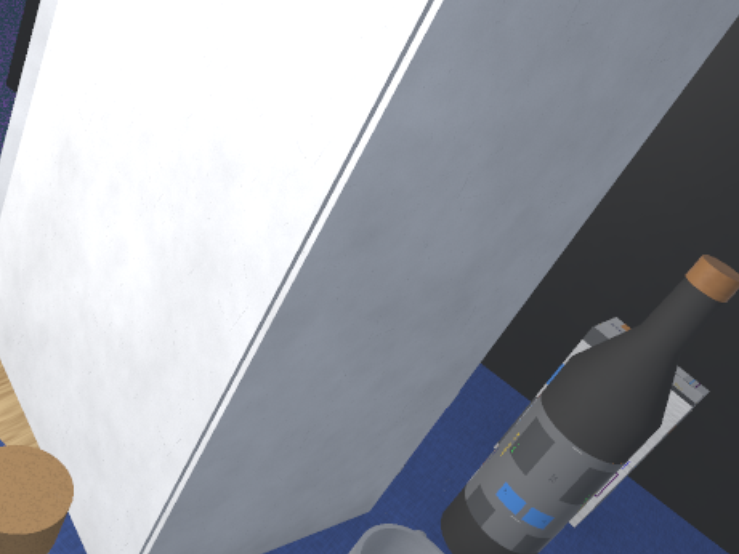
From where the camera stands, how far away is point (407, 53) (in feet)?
0.851

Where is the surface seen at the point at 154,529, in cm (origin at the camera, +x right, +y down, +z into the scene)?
(-11.8, 13.8, 38.5)

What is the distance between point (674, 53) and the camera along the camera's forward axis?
38.0cm

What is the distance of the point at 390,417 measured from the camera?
476 mm

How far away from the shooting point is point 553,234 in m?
0.440

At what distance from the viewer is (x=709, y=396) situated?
3.080 ft

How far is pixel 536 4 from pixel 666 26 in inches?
4.28

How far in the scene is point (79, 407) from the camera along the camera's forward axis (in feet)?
1.432

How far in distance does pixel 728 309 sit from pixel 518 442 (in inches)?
18.97

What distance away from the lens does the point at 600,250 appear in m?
0.955

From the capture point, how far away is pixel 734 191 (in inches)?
34.32

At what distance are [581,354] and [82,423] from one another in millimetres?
351

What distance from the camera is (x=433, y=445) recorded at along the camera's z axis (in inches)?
27.52

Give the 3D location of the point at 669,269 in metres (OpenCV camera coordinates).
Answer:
(0.371, -0.009, 0.924)

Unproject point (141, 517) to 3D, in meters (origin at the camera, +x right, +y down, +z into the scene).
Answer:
(-0.126, 0.134, 0.390)
